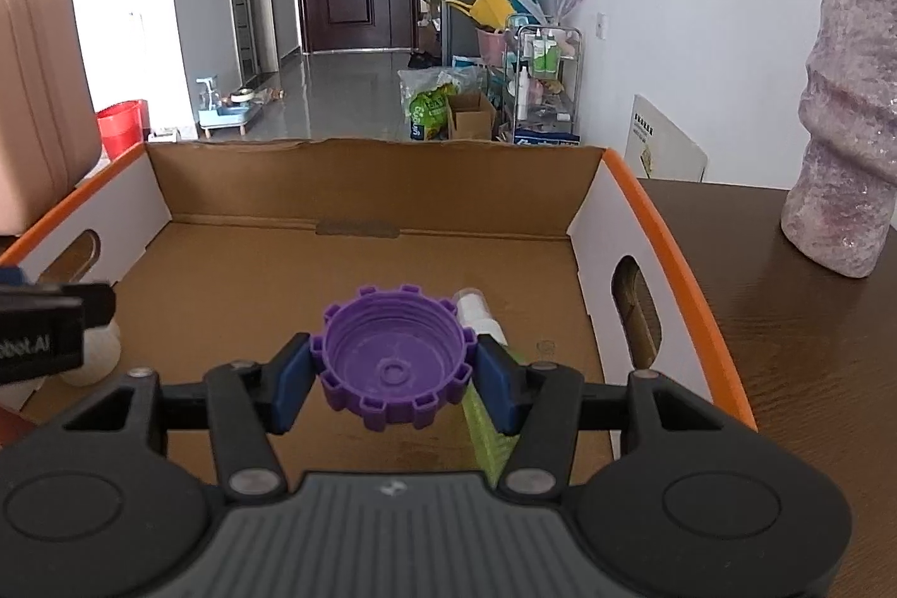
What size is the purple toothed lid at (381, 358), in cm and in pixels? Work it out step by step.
Real size ≈ 4.4 cm
Edge pixels: (315, 362), (473, 354)
Size in the image = √((473 - 315)² + (362 - 354)²) = 158 px
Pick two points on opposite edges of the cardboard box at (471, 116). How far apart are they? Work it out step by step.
Real size ≈ 20.5 cm
Edge pixels: (449, 116), (496, 116)
Size in the image = 496 - 449 = 47 px
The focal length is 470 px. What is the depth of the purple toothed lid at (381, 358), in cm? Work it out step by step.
Distance from the camera = focal length × real size / size in the image = 470 × 4.4 / 158 = 13.1 cm
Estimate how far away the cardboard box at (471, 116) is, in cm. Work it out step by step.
Distance from the camera = focal length × real size / size in the image = 470 × 20.5 / 47 = 205.0 cm
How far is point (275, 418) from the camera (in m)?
0.093
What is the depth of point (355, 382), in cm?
13.0
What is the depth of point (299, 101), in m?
3.126
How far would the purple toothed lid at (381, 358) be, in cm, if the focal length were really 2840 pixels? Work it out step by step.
Distance from the camera = focal length × real size / size in the image = 2840 × 4.4 / 158 = 79.1 cm
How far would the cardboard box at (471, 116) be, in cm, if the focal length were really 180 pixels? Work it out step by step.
Distance from the camera = focal length × real size / size in the image = 180 × 20.5 / 47 = 78.5 cm
